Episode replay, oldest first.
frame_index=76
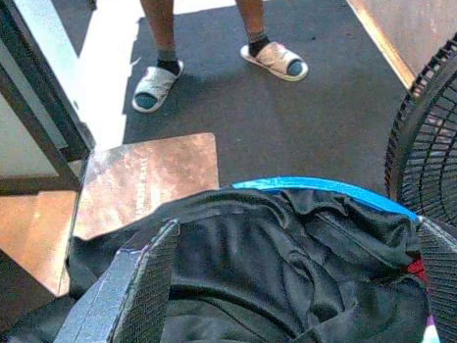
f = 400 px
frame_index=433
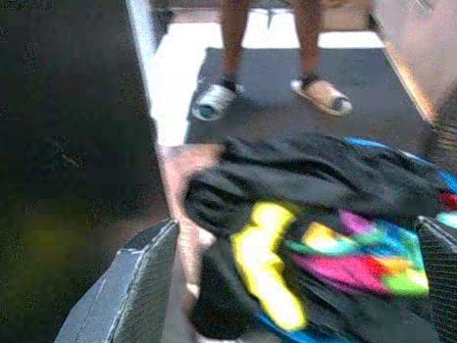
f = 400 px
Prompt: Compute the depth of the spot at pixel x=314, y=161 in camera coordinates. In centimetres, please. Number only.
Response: 40.5

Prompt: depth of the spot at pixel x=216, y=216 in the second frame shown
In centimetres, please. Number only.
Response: 39.5

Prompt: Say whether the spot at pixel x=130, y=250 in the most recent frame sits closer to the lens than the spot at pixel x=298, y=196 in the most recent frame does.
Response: Yes.

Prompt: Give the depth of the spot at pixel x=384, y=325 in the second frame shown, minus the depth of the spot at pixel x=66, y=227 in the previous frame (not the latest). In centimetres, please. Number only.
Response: -69.8

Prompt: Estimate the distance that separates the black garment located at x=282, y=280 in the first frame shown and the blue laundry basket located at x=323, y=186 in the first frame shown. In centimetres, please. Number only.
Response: 12.7

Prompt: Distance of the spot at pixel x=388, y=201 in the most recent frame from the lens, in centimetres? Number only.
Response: 38.3

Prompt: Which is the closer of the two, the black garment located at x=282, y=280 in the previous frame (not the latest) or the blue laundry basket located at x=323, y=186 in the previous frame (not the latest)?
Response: black garment

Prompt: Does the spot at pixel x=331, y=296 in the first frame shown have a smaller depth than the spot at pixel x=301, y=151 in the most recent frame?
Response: Yes.

